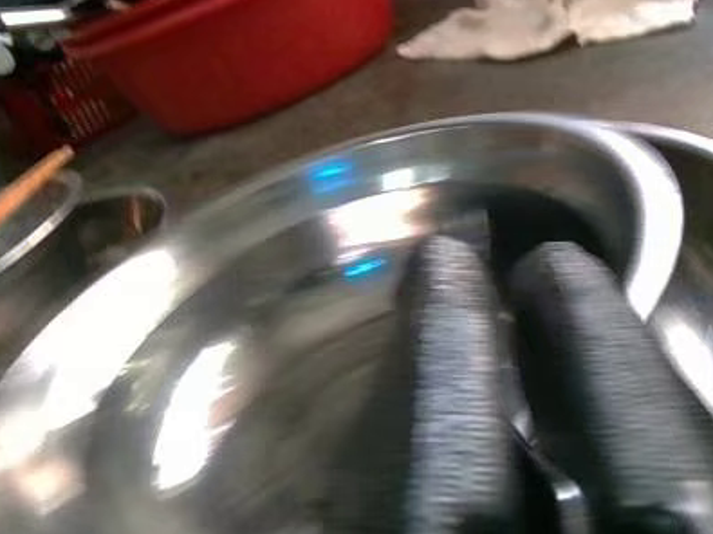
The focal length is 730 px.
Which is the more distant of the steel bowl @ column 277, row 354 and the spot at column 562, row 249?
Probably the steel bowl @ column 277, row 354.
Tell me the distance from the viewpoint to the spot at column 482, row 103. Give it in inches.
14.8 in.
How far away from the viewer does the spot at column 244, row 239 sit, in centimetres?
Roughly 22.4 cm.
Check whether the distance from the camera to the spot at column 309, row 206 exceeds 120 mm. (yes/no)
Yes
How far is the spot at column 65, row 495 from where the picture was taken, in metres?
It's 0.159 m away.
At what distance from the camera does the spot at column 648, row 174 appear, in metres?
Its depth is about 0.148 m.
